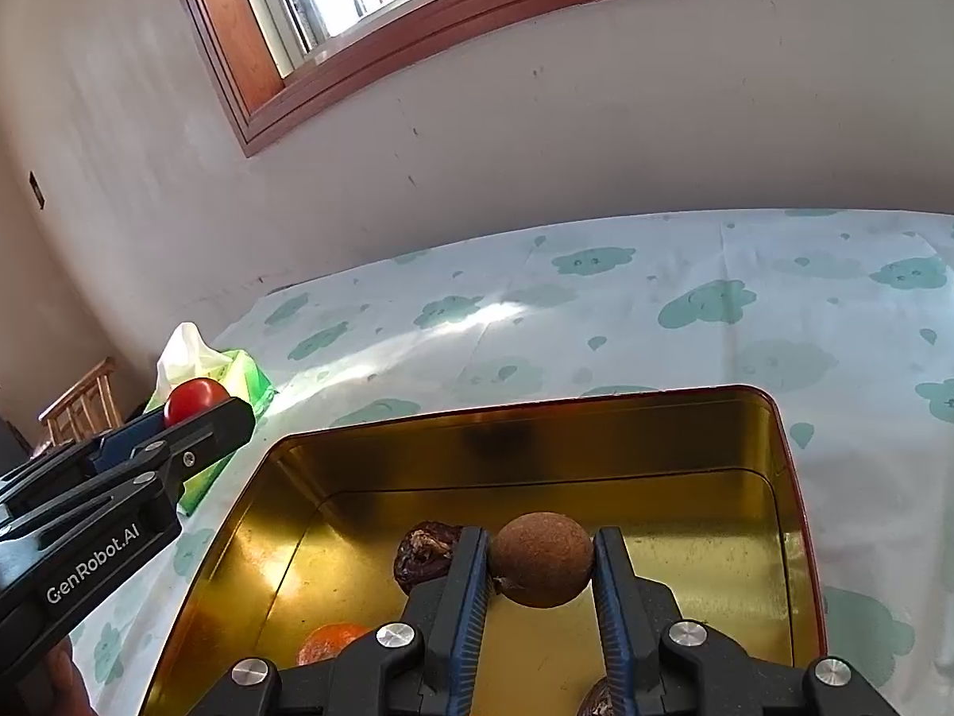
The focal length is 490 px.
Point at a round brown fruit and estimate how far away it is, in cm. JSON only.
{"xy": [542, 556], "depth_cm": 10.8}
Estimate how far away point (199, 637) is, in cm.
16.3
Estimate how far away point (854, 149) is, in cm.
36.7
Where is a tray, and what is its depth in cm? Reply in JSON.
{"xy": [692, 470], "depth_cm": 19.7}
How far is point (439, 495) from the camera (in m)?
0.237
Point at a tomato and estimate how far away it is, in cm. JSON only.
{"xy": [197, 395], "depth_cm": 15.4}
